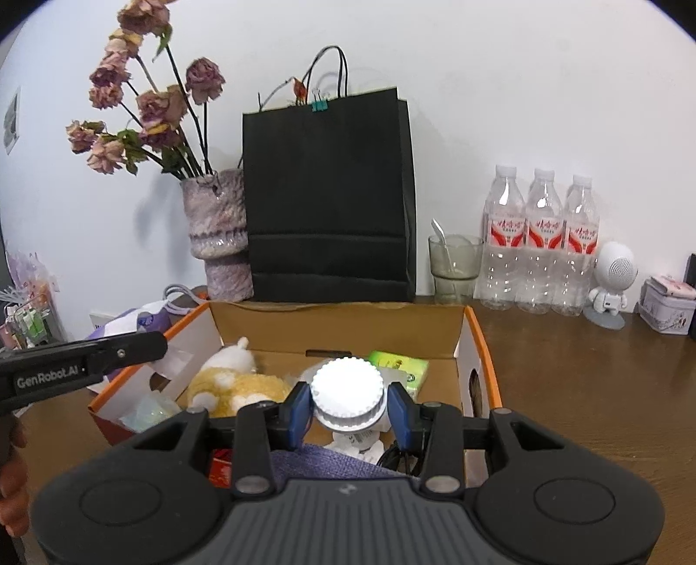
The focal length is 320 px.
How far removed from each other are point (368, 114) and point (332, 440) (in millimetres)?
385

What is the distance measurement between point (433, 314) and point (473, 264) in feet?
0.519

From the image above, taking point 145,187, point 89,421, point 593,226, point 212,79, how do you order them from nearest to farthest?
point 89,421 → point 212,79 → point 593,226 → point 145,187

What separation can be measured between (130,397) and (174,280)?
22.73 inches

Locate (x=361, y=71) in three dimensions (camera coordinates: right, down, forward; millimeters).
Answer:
(19, -397, 425)

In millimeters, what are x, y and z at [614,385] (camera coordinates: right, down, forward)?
(321, 87, 287)

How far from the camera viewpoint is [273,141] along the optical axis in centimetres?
42.5

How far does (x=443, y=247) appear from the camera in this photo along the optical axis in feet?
1.470

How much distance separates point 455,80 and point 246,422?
53.4 centimetres

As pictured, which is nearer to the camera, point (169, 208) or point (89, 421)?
point (89, 421)

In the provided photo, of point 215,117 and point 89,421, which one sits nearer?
point 89,421

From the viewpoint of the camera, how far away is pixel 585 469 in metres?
0.050

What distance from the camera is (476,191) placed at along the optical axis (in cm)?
46.6

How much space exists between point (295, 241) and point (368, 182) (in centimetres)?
14.5

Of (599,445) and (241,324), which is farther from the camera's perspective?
(241,324)

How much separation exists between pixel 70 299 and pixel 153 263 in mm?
804

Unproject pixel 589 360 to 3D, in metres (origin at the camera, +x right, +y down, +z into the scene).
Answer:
(0.316, 0.062, 0.338)

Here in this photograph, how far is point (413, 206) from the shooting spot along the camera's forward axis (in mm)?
477

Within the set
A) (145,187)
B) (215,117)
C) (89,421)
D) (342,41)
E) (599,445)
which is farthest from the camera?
(145,187)

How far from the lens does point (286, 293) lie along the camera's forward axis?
0.515 metres

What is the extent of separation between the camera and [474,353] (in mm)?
287

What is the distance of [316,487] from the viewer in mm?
55

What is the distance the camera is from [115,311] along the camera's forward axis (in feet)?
3.070
